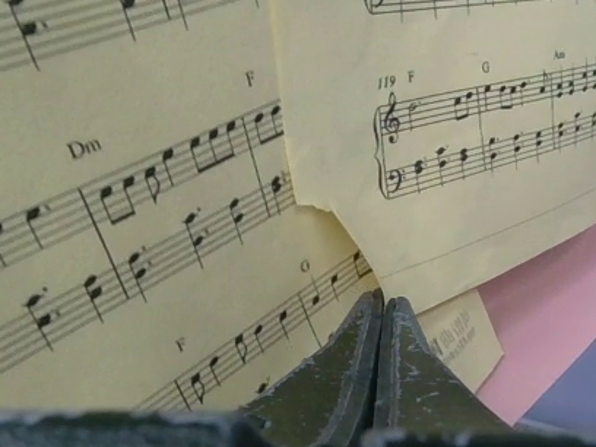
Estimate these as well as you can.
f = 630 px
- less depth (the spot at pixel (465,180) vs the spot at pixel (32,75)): the spot at pixel (32,75)
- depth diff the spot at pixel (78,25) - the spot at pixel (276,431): 3 centimeters
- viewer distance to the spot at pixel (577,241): 23 centimeters
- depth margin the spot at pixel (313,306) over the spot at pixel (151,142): 3 centimeters
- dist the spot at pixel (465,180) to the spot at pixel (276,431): 11 centimeters
